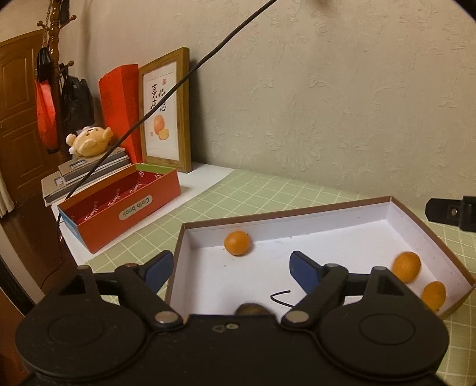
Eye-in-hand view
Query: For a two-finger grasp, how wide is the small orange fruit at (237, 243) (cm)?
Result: Around 3.1cm, I'd say.
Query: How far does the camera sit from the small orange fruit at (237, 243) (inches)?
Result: Maybe 10.6in.
